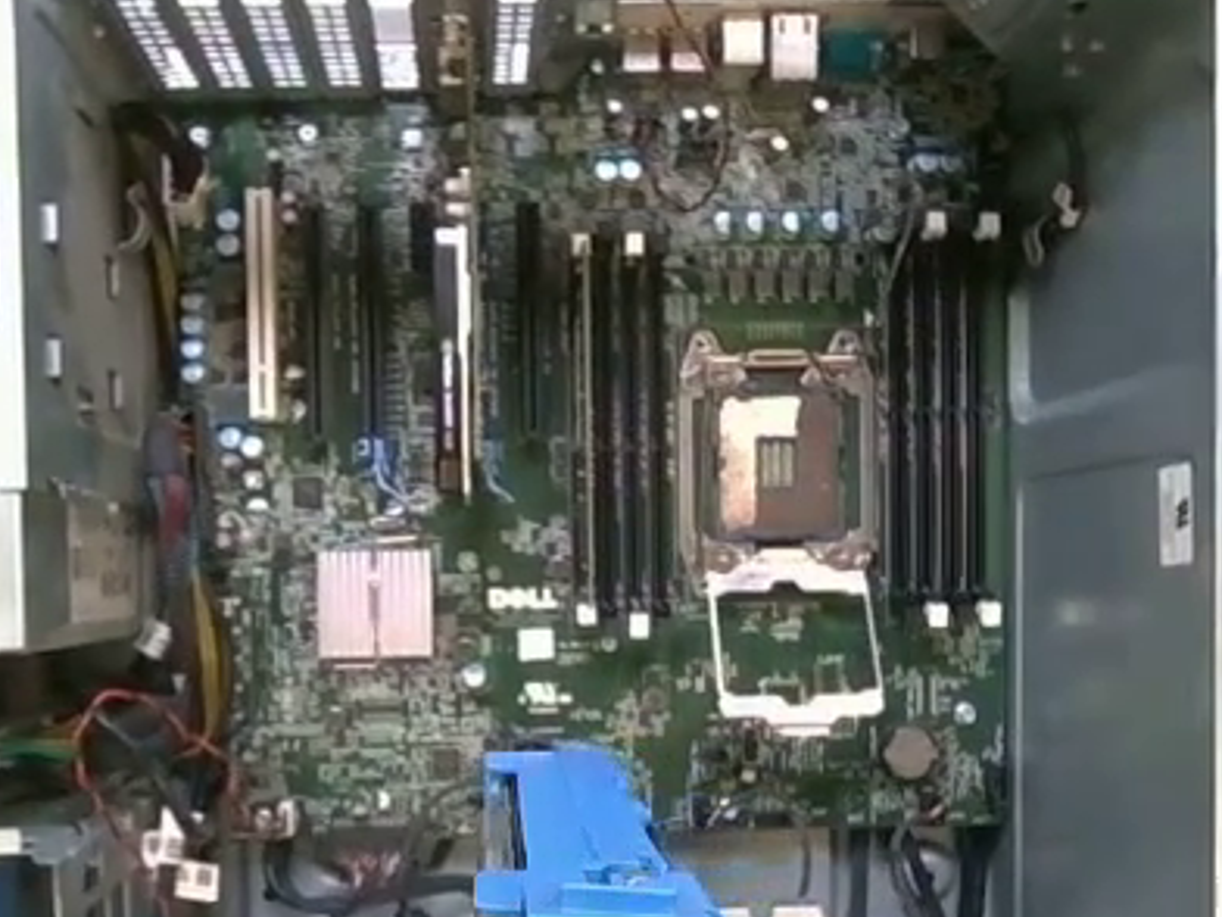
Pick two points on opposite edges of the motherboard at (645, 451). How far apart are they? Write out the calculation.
Actual size: about 31.6 cm
Endpoints: (205, 460), (1000, 445)
Apparent size = sqrt((1000 - 205)^2 + (460 - 445)^2) = 795 px
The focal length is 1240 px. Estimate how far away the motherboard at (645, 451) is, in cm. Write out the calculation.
Depth = focal length * actual size / apparent size = 1240 * 31.6 / 795 = 49.3 cm
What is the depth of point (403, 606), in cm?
48.6
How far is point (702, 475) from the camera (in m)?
0.49
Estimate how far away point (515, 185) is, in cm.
48.5
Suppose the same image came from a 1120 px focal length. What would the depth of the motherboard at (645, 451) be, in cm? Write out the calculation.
Depth = focal length * actual size / apparent size = 1120 * 31.6 / 795 = 44.5 cm
